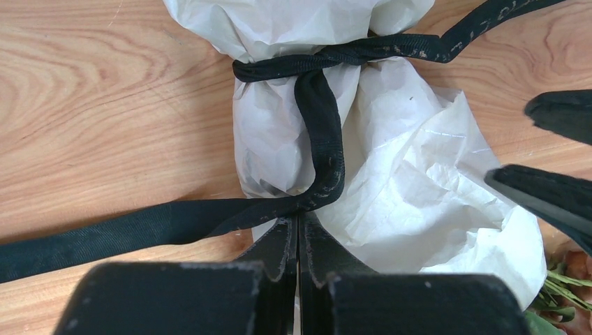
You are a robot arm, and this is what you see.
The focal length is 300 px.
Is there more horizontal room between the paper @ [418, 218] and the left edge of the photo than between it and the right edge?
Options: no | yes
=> yes
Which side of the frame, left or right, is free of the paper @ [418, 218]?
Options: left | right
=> left
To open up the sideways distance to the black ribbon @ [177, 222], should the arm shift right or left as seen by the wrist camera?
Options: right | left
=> right
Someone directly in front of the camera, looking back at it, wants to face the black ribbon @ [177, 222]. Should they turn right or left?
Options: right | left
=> right
